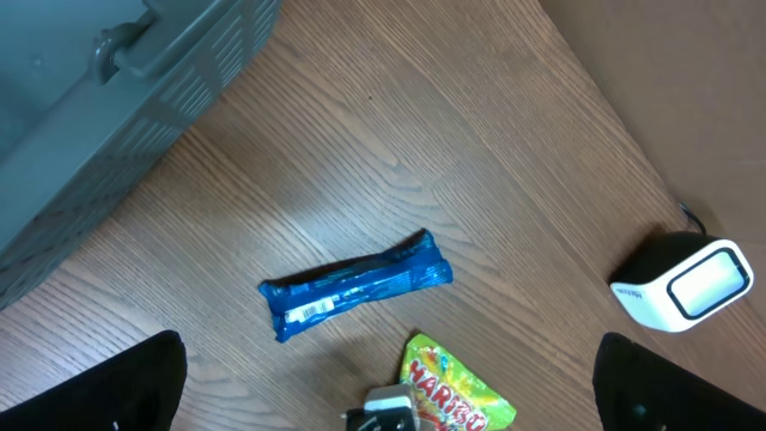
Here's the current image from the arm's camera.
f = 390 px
[INFO] lateral move to align with the grey basket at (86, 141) (meters): 0.13 to the left
[INFO] gripper advance to level with the grey basket (meters): 0.09
[INFO] gripper advance to level with the blue wrapper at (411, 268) (meters): 0.27
[INFO] sideways alignment to the blue wrapper (meters): 0.03 to the right
